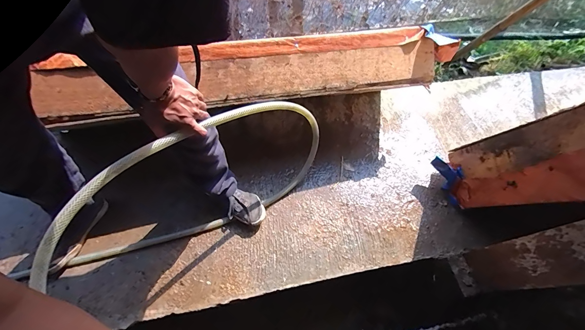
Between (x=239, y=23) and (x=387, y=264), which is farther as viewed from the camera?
(x=239, y=23)

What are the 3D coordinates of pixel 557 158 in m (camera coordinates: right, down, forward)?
(0.610, -0.016, 0.661)

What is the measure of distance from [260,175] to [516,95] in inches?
46.45

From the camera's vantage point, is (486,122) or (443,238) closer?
(443,238)

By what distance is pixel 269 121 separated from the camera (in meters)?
1.181

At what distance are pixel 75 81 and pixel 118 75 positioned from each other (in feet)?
1.104

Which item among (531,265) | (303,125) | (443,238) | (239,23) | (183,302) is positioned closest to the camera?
(531,265)

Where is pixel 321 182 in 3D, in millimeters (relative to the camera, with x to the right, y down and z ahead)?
(105, 63, 1057)

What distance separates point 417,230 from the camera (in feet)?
3.251

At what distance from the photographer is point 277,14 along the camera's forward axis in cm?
203.6

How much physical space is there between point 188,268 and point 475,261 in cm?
89.8

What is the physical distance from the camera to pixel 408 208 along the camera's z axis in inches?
40.39

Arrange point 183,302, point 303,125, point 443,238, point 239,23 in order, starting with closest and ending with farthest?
1. point 183,302
2. point 443,238
3. point 303,125
4. point 239,23

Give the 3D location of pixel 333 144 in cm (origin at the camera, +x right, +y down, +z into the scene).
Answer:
(16.3, -8.0, 113.0)

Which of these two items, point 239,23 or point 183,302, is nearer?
point 183,302

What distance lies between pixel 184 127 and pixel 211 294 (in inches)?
21.95

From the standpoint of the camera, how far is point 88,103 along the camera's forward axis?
0.755 m

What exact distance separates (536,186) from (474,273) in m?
0.333

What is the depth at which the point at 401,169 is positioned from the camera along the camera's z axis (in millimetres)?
1093

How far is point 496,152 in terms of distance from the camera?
835mm

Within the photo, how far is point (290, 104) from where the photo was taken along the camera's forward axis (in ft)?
2.580

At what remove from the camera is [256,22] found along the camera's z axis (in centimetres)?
204.3

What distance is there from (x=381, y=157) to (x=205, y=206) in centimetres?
68.8
